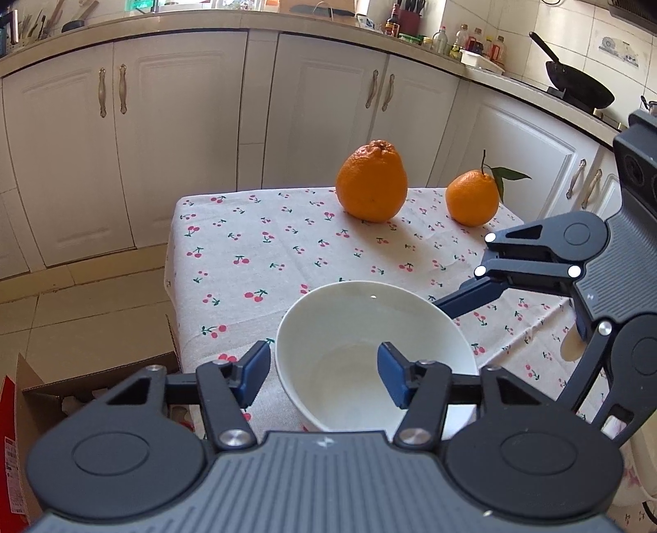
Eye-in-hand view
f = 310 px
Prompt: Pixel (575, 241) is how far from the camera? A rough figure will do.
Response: approx. 5 in

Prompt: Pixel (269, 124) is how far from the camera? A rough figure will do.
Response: approx. 33 in

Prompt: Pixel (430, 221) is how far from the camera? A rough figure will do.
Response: approx. 15 in

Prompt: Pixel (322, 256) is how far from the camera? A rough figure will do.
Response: approx. 11 in

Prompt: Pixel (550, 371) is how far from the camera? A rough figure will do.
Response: approx. 9 in

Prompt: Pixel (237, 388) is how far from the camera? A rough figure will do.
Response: approx. 4 in

